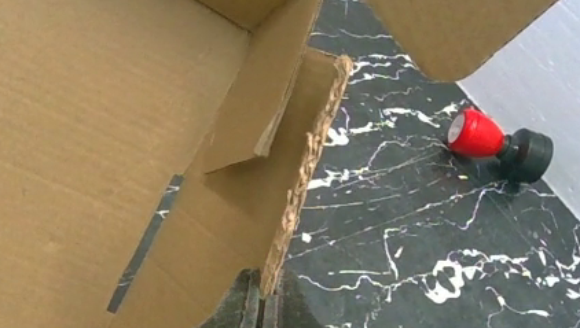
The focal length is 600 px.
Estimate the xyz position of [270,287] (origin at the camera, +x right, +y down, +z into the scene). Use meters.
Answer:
(-0.004, 0.026, 0.124)

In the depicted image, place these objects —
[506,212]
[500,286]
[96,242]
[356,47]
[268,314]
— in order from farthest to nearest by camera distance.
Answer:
[356,47], [506,212], [500,286], [96,242], [268,314]

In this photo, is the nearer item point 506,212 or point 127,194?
point 127,194

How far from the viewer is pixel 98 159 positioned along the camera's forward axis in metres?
0.235

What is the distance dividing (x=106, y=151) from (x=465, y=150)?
1.005 feet

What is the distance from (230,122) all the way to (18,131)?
8.4 centimetres

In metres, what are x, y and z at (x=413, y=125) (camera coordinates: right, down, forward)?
(0.098, -0.030, 0.479)

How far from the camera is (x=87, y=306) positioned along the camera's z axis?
0.754ft

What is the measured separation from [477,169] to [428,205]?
3.15 inches

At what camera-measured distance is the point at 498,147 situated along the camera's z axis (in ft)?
1.516

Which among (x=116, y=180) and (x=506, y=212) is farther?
(x=506, y=212)

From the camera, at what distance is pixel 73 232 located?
231 mm

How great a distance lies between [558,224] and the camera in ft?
1.542

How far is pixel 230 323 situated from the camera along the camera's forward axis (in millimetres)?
103

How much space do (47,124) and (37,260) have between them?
5.3 cm

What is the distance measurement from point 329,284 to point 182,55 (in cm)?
16.2

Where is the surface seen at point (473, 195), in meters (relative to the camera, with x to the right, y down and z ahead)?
(0.139, 0.024, 0.449)

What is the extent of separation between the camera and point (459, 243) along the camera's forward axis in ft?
1.329

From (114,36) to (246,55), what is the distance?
52mm

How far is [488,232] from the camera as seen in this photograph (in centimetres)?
42.7

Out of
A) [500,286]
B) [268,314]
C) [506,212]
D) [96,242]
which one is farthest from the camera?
[506,212]

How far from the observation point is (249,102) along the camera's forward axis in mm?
205

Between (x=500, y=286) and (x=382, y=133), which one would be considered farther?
(x=382, y=133)
